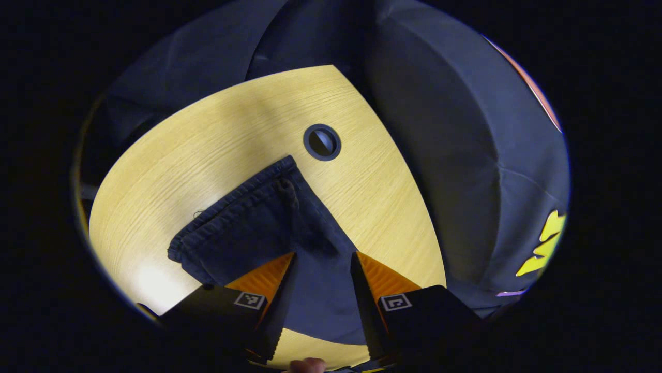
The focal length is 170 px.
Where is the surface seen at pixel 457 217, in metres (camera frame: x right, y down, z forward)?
(0.319, 0.079, 0.321)

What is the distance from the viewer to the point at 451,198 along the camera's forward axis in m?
0.308

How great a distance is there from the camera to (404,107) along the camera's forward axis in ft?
0.825

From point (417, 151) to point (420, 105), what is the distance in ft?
0.360

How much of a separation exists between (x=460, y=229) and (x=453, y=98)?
14.08 inches

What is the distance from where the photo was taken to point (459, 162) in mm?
243

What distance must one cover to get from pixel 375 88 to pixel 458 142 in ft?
0.636

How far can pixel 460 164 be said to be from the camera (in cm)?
24.5

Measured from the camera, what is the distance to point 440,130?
0.763ft

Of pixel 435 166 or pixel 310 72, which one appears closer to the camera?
pixel 310 72

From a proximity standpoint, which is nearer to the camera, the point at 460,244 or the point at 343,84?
the point at 343,84

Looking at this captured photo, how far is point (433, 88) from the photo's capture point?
0.183 m

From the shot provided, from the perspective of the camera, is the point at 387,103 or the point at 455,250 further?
the point at 455,250

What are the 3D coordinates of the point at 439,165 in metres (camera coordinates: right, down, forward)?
(0.223, -0.057, 0.282)

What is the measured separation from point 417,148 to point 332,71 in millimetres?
233

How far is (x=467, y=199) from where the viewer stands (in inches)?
10.82

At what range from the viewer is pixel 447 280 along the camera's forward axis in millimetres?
427
